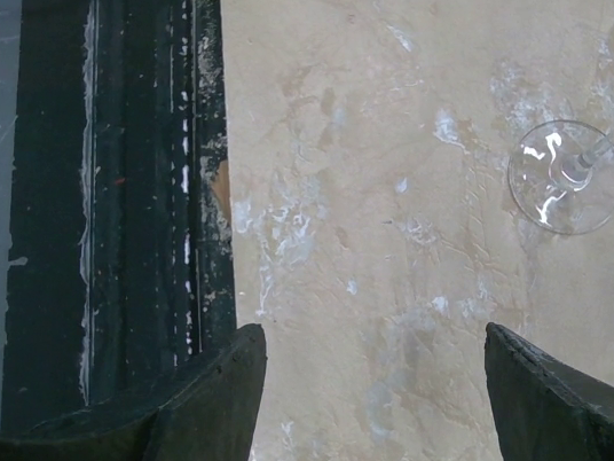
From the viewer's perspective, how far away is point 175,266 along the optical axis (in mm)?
323

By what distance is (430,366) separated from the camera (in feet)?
0.934

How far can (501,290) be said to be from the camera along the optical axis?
0.287 meters

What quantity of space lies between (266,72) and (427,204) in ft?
0.451

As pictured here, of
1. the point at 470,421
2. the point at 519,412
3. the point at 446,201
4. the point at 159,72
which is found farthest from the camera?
the point at 159,72

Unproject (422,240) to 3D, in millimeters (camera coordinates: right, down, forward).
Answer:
(71, 6, 301)

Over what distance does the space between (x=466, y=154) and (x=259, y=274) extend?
15.0cm

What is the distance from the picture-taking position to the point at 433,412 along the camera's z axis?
27.9 centimetres

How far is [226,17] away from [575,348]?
0.310 m

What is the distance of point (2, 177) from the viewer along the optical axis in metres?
0.348

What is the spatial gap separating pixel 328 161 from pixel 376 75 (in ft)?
0.218

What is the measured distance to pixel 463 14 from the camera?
0.327 m

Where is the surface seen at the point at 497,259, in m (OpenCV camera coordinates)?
(0.117, 0.018, 0.291)

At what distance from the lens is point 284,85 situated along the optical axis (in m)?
0.334

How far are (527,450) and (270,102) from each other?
0.277m

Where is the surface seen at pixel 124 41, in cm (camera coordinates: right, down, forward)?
(-12.1, -12.6, 35.9)

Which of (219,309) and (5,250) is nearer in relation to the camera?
(219,309)

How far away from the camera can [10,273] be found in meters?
0.334

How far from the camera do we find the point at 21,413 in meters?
0.314

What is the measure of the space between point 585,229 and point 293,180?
7.30 inches

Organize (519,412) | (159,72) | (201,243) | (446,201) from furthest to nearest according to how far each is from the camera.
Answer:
(159,72)
(201,243)
(446,201)
(519,412)

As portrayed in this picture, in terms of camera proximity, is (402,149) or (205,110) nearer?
(402,149)

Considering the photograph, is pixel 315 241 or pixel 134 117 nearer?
pixel 315 241
